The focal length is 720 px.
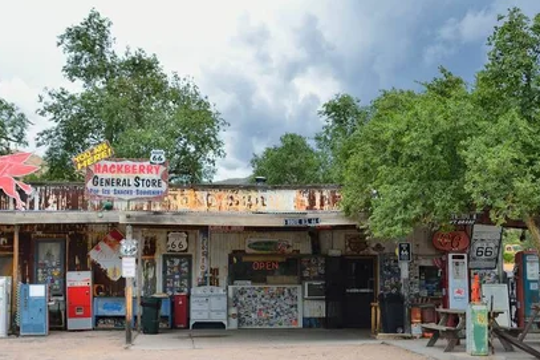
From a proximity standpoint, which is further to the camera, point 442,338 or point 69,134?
point 69,134

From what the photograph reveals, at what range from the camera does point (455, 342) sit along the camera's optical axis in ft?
48.4

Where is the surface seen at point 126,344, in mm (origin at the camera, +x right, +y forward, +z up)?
(-3223, 16015, -3703)

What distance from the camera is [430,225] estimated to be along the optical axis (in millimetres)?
15981

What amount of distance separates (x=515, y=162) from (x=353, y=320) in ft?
30.4

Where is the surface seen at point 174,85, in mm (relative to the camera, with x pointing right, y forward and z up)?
(-4990, 37627, 4914)

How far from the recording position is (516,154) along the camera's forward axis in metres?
12.4

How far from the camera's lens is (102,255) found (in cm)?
1996

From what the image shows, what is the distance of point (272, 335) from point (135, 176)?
5.41 metres

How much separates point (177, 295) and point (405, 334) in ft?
20.4

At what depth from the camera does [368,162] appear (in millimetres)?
16617

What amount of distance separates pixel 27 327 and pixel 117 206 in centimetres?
389

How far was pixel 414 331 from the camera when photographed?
17760 mm

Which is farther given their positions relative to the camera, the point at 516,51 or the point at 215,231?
the point at 215,231

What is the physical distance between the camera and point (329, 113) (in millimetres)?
41494

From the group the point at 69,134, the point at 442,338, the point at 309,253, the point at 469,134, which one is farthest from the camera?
the point at 69,134

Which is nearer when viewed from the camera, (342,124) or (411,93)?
(411,93)

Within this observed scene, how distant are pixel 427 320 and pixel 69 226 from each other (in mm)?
9854

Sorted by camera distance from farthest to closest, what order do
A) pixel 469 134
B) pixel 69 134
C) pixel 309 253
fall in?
pixel 69 134 > pixel 309 253 > pixel 469 134

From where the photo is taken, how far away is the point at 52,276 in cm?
1979

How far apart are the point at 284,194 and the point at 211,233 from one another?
2355mm

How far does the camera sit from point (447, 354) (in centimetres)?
1412

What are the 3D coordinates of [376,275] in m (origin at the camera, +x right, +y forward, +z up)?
(3.00, 20.59, -2.71)
